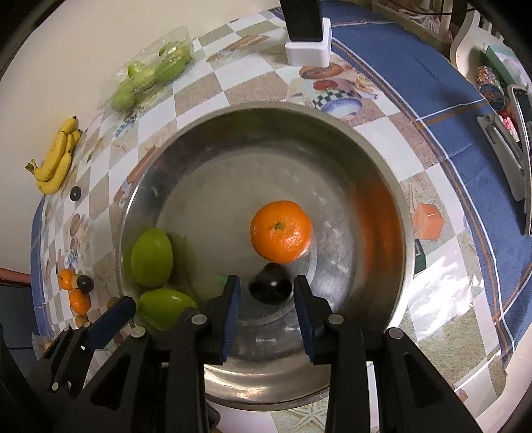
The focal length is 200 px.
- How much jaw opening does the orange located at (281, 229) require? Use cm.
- Approximately 3.8 cm.
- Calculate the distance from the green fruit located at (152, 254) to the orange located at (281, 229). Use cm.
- Approximately 10.6 cm.
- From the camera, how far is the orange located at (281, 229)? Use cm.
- Approximately 11.7 cm.
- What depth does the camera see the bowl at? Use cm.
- Approximately 16.9 cm.
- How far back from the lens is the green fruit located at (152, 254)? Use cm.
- Approximately 14.5 cm.
